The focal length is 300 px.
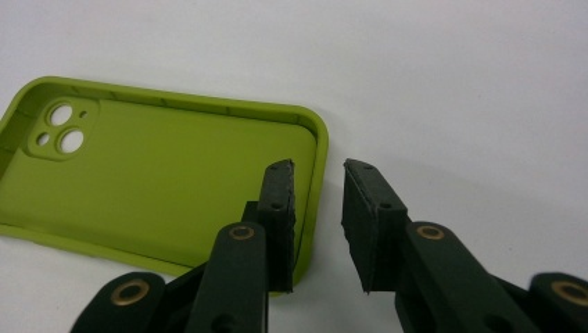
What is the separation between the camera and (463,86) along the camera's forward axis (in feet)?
0.45

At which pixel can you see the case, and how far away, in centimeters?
(158,167), 13.8 centimeters

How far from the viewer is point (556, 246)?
0.363 ft

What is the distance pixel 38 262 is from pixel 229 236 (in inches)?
4.61

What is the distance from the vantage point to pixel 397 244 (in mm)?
73

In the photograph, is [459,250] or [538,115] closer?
[459,250]

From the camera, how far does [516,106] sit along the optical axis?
130 mm

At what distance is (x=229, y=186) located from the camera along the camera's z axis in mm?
131

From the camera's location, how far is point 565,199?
11.6 cm

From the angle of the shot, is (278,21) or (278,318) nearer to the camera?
(278,318)

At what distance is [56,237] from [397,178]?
0.15 m

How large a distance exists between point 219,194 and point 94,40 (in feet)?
0.40

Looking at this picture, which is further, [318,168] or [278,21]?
[278,21]

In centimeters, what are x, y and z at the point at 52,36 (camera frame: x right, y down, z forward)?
(-14.0, -7.5, 17.4)

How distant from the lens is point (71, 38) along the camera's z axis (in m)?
0.17

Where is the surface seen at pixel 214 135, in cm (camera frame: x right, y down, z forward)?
(-3.7, -1.4, 14.0)

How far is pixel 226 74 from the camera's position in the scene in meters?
0.15

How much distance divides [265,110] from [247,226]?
0.08m
